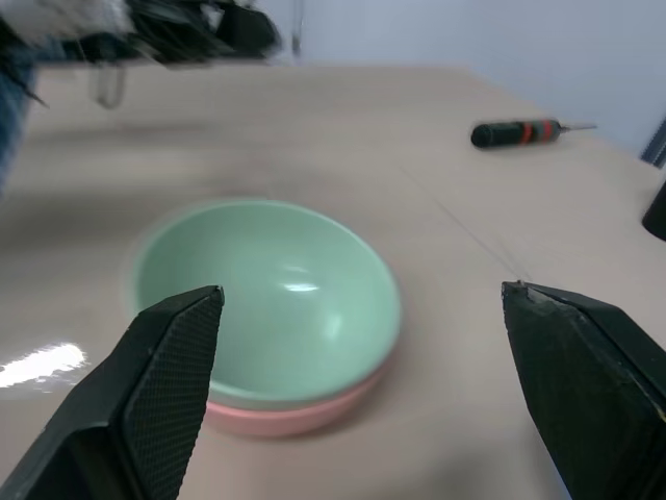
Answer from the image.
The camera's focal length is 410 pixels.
- Find the depth of pixel (330, 245). Use a full sentence.
- In this image, the depth of pixel (330, 245) is roughly 26.5 cm.
- Please report the distance between the lens and pixel (344, 395). Use a full sentence.
- In camera coordinates, pixel (344, 395) has a depth of 18.7 cm.
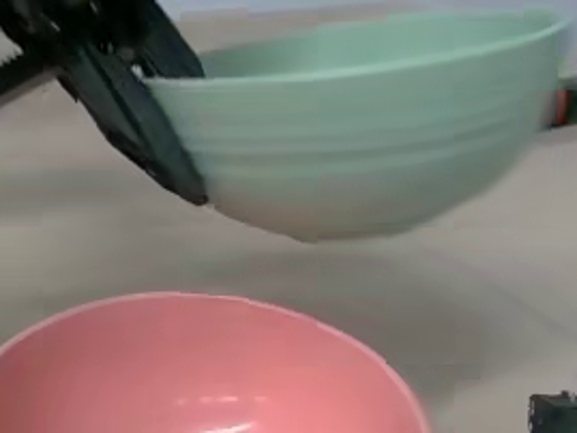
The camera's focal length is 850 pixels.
- Find the depth of pixel (361, 399). Use a full sentence.
- In this image, the depth of pixel (361, 399) is roughly 27.4 cm.
- Please report the distance between the lens and pixel (558, 371). Use a full sentence.
- In camera coordinates, pixel (558, 371) has a depth of 37.5 cm.
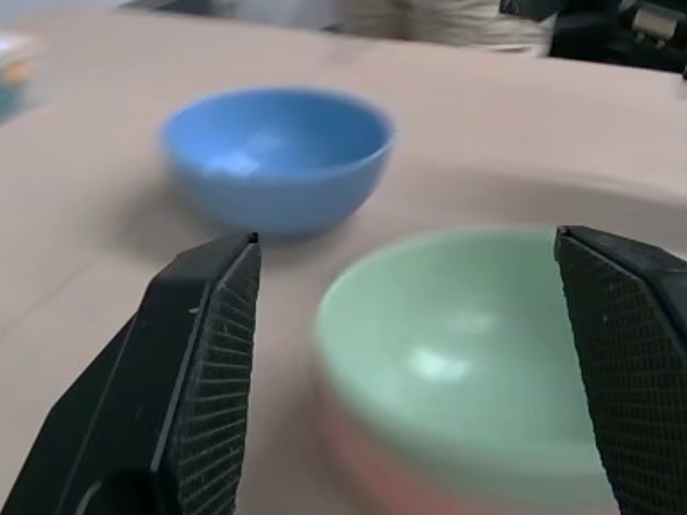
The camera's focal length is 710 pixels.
- Find the depth of pixel (455, 485). Use a full sentence.
- In this image, the depth of pixel (455, 485) is roughly 19.8 cm.
- Please report the distance between the lens and pixel (220, 287). Use a full sentence.
- In camera coordinates, pixel (220, 287) has a depth of 7.9 cm.
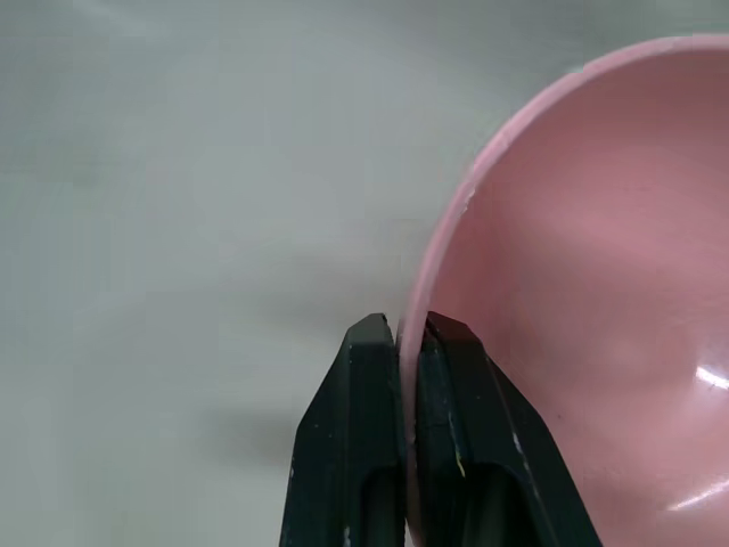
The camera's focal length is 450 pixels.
- Find the depth of pixel (641, 203). Use a full sentence.
- In this image, the depth of pixel (641, 203) is roughly 11.1 cm.
- Please report the distance between the lens and pixel (676, 438). Use a full sentence.
- In camera coordinates, pixel (676, 438) has a depth of 12.6 cm.
